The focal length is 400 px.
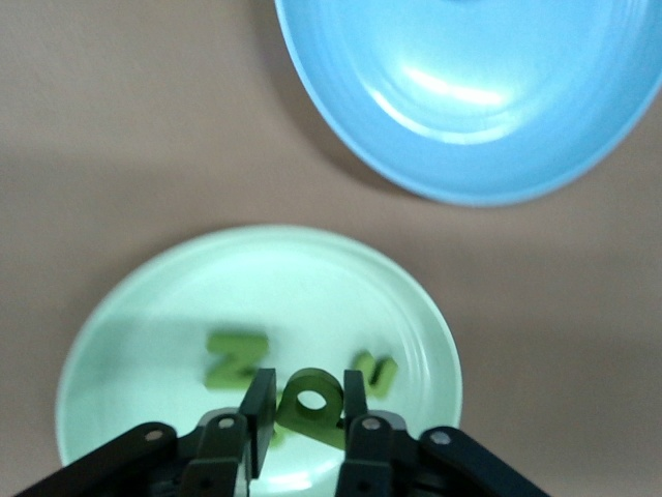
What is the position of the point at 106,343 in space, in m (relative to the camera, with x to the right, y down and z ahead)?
(-0.104, 0.041, 0.180)

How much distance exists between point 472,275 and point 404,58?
120mm

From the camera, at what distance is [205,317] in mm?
196

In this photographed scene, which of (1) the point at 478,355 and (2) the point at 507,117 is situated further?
(1) the point at 478,355

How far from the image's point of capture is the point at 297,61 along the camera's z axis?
6.38 inches

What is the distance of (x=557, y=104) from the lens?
20.8cm

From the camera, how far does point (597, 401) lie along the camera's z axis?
0.265 m

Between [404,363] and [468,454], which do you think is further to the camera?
[404,363]

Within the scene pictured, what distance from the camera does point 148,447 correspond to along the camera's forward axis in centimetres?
10.3

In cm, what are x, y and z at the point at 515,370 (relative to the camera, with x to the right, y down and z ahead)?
(11.2, 7.2, 24.7)

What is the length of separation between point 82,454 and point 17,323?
0.226 feet

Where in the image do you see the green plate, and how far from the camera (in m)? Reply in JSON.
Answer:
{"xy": [155, 311], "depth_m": 0.186}

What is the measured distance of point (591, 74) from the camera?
0.677ft

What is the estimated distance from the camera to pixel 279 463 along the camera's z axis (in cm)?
22.7

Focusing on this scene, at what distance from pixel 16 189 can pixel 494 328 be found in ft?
0.837

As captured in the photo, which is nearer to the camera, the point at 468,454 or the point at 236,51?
the point at 468,454

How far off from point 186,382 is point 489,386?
17.7 centimetres

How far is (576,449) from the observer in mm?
271
